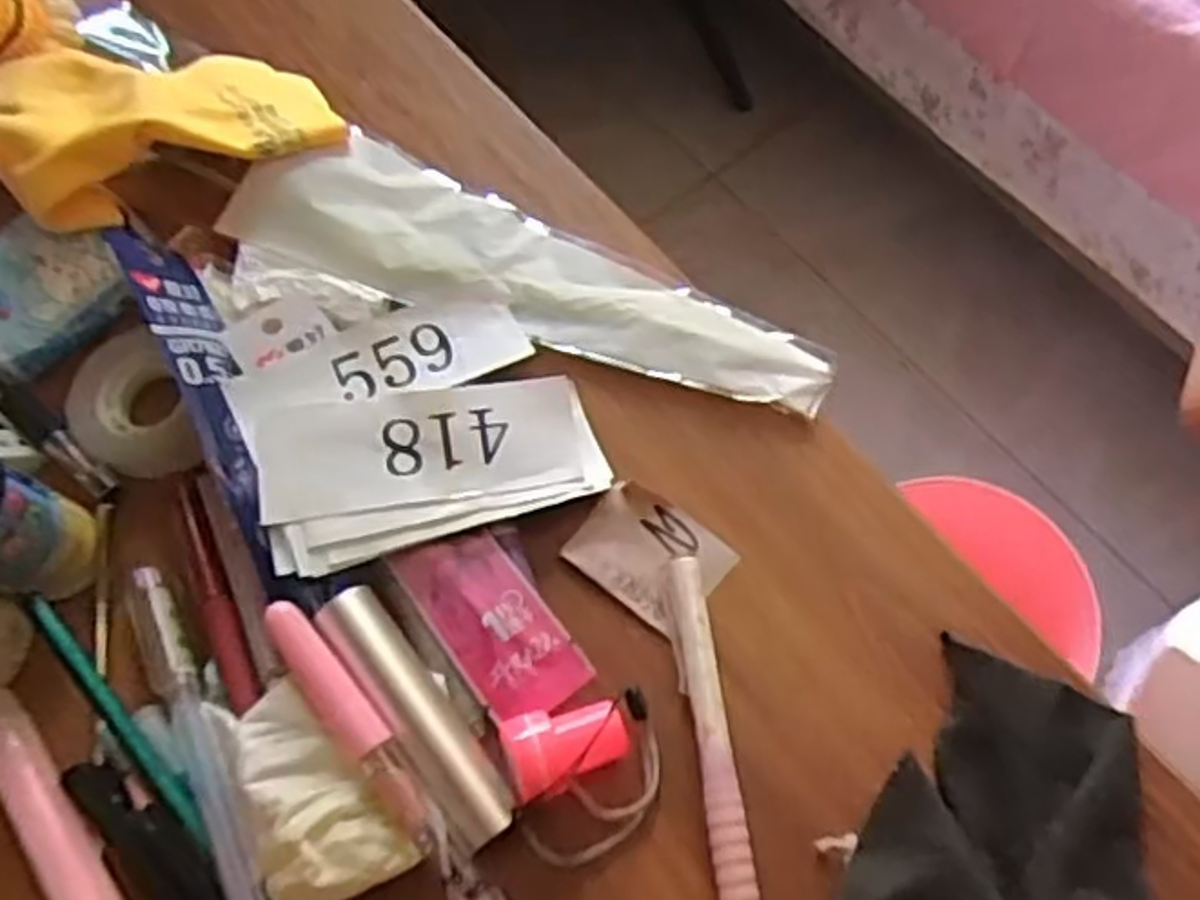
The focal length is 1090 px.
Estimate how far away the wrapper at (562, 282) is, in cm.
42.2
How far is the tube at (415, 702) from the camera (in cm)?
34.4
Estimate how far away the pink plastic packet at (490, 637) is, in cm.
36.7
